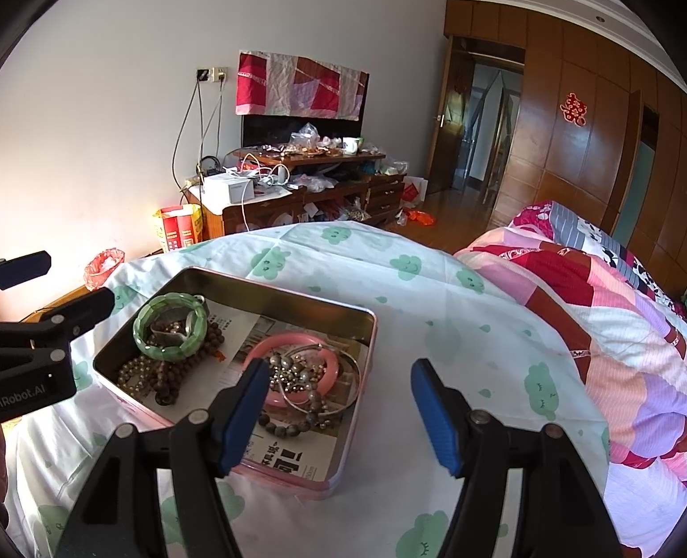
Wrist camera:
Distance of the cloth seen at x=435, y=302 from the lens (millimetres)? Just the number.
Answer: 320
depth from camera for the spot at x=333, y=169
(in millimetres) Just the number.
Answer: 1639
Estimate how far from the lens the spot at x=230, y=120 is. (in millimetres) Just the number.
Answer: 1209
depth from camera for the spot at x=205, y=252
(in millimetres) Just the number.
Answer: 339
